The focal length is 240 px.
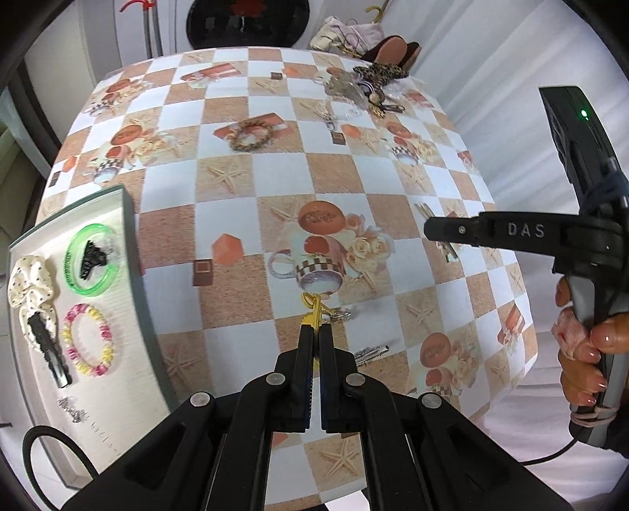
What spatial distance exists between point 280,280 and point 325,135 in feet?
0.705

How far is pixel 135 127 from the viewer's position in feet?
0.740

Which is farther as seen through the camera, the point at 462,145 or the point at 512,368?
the point at 462,145

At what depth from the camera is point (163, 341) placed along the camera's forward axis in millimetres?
182

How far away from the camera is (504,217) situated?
0.088 m

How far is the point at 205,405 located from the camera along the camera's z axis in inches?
2.50

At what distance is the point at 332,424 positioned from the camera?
6.7 cm

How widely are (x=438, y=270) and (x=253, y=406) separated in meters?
0.290

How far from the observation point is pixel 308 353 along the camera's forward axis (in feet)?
0.312

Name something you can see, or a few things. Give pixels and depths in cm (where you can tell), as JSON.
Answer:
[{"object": "green bangle", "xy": [92, 260]}, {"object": "dotted scrunchie", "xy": [30, 283]}, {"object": "beaded bracelet", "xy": [89, 340]}, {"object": "braided bracelet", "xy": [252, 136]}, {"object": "silver hair clip", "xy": [372, 352], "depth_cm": 23.4}, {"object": "yellow cord bracelet", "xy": [313, 305]}]

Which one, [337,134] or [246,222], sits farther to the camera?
[337,134]

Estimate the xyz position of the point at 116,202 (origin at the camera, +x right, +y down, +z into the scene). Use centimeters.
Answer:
(-21.4, -7.1, 18.6)

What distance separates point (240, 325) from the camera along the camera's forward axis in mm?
208

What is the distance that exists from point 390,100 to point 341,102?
0.415ft

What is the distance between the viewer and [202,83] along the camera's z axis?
27.4cm

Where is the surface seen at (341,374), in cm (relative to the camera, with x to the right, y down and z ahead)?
(0.9, 4.0, 8.5)

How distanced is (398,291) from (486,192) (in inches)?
13.42

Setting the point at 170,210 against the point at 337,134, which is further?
the point at 337,134
